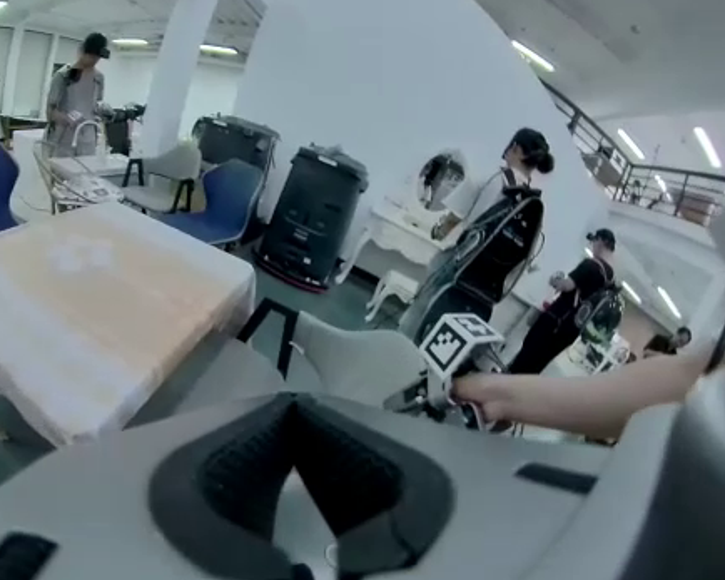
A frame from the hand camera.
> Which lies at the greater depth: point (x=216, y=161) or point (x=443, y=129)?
Of point (x=216, y=161) and point (x=443, y=129), the one with the larger depth is point (x=443, y=129).
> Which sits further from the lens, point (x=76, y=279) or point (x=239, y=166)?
Between point (x=239, y=166) and point (x=76, y=279), the more distant from the lens is point (x=239, y=166).
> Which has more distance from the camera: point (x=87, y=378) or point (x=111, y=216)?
Between point (x=111, y=216) and point (x=87, y=378), the one lying at greater depth is point (x=111, y=216).
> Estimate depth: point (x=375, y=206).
Measured from the camera, point (x=375, y=206) is 7.2 ft away.
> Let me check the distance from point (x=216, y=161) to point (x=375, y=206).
distance from point (x=216, y=161) to point (x=375, y=206) is roughly 4.5 ft
